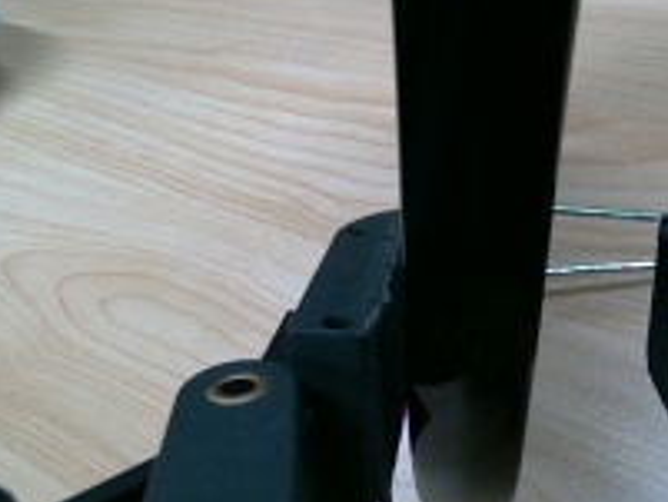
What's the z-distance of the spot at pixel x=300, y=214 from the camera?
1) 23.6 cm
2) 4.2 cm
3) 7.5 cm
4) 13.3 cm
1) 23.6 cm

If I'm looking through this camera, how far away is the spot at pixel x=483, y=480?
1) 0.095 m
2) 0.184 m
1) 0.095 m

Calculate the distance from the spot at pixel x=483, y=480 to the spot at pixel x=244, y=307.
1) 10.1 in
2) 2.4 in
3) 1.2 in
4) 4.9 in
4) 4.9 in

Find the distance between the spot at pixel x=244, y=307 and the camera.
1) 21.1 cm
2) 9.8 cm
1) 21.1 cm

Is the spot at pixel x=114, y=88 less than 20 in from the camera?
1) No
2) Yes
2) Yes

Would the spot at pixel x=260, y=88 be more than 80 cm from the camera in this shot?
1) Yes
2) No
2) No

